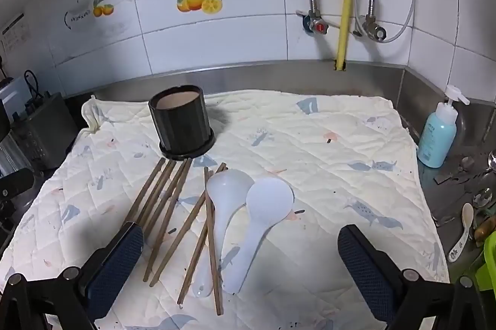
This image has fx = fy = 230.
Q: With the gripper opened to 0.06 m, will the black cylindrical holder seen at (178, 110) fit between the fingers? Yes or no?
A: no
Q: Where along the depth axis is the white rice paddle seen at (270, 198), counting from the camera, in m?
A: 0.332 m
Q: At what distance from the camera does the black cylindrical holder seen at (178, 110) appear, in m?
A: 0.368 m
